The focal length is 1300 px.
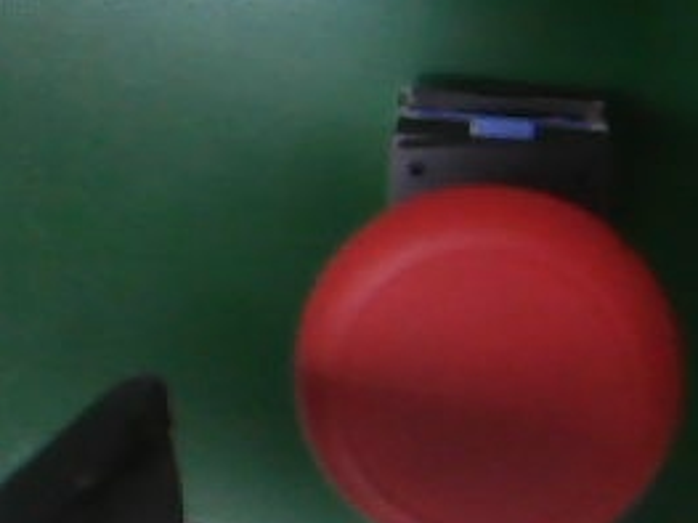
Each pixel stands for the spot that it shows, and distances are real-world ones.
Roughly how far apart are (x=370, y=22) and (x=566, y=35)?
0.029 metres

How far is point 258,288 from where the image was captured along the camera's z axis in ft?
0.675

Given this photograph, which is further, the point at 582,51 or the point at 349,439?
the point at 582,51

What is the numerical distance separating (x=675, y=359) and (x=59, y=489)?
6.8 cm

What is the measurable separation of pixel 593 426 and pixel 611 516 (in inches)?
0.40

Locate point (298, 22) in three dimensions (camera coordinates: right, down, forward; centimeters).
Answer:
(-0.8, -3.5, 19.3)

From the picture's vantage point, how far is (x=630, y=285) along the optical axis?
5.27 inches

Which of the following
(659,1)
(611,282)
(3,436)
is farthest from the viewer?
(3,436)

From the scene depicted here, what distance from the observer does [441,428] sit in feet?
0.448

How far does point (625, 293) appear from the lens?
0.133m

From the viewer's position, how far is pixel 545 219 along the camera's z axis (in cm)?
13.5

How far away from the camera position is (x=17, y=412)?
215 mm

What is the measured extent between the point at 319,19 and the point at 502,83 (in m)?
0.029

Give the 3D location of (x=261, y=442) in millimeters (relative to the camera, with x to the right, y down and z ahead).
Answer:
(-13, 28, 213)

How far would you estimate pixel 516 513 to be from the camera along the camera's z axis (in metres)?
0.138

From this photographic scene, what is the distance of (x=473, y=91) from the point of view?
0.627 ft

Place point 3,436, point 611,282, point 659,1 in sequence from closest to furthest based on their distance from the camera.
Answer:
point 611,282
point 659,1
point 3,436

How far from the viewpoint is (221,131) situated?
0.199 meters

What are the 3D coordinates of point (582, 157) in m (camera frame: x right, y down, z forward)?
(0.031, -0.014, 0.173)

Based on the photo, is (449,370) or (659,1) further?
(659,1)

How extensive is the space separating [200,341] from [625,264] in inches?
3.59

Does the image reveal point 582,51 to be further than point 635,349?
Yes
